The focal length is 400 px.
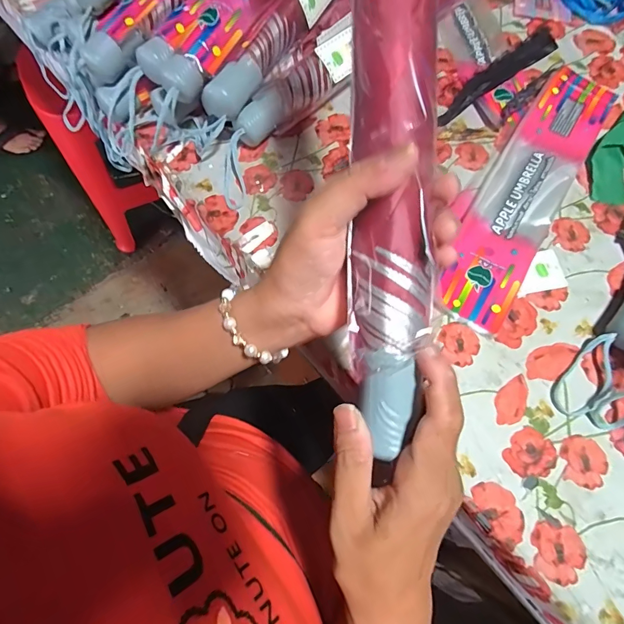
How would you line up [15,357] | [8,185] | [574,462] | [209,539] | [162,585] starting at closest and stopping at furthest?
[162,585], [209,539], [15,357], [574,462], [8,185]

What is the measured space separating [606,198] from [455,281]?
0.20 meters

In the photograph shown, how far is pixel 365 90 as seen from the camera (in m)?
0.21

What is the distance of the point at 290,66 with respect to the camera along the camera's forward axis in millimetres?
438

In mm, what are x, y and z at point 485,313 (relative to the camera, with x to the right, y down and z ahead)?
(161, 1, 366)

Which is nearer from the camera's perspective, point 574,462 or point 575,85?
point 574,462

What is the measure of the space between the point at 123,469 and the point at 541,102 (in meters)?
0.54

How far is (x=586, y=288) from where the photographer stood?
38.0 centimetres

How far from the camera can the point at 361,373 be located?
21.5 centimetres

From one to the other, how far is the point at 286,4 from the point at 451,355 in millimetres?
396

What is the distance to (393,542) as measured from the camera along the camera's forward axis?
19.5 centimetres

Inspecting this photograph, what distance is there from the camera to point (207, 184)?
42.1cm

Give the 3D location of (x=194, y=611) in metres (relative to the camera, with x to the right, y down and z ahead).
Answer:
(-0.050, 0.129, 0.170)

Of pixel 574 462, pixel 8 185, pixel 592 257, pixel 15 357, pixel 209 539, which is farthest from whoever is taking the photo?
pixel 8 185

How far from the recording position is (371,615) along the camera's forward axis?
207 mm

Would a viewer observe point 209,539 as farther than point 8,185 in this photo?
No

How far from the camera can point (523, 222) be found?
40.1 centimetres

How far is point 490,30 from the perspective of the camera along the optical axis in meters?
0.51

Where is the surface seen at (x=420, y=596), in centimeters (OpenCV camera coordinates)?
(5.9, 15.3, 21.3)

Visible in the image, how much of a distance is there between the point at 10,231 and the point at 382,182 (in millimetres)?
1495

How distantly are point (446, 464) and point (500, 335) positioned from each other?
210 millimetres

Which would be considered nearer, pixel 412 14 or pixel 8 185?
pixel 412 14
